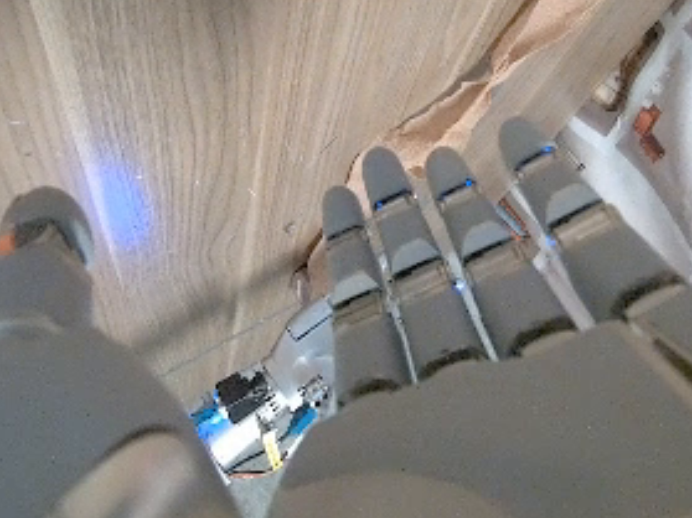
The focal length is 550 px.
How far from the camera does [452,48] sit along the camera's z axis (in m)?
0.40

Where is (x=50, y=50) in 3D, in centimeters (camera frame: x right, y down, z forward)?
(-11.9, -7.8, 22.4)

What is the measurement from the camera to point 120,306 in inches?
18.28

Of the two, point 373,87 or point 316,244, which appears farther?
point 316,244

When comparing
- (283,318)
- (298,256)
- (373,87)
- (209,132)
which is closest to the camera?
(209,132)

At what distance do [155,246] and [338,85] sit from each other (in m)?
0.17

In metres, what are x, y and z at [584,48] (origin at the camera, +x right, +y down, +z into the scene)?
(0.248, -0.201, 0.549)

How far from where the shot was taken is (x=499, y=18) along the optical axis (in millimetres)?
403

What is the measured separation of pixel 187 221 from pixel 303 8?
0.18m

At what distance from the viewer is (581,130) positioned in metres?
0.77

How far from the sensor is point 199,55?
270 mm

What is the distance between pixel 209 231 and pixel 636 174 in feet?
1.89

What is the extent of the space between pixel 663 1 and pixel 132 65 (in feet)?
1.86

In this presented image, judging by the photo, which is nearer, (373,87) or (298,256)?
(373,87)

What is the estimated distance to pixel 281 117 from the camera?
357 mm

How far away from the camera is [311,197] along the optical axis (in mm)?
491

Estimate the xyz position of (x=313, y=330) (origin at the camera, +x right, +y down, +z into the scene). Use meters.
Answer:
(-0.029, 0.062, 0.533)

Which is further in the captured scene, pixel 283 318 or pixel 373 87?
pixel 283 318

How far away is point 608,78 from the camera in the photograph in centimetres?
69.8

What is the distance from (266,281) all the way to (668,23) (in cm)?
52.5

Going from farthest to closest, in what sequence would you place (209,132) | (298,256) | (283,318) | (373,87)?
(283,318) → (298,256) → (373,87) → (209,132)

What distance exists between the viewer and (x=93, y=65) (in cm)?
24.1

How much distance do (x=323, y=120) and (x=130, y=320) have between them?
0.811 ft
